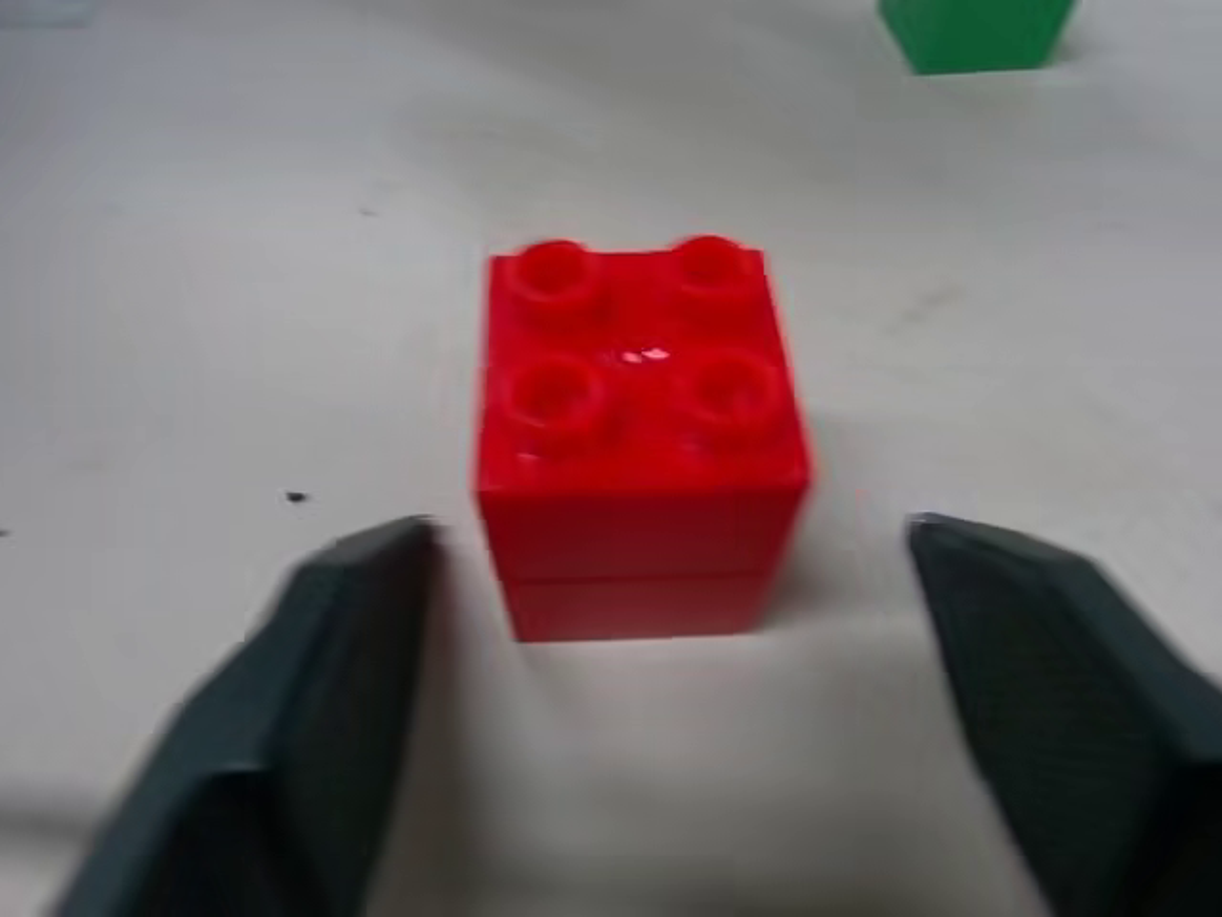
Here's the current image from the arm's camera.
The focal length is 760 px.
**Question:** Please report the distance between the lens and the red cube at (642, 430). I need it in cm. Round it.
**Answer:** 7 centimetres.

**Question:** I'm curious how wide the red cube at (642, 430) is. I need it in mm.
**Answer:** 31 millimetres.

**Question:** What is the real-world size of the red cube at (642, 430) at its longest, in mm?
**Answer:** 45 millimetres.

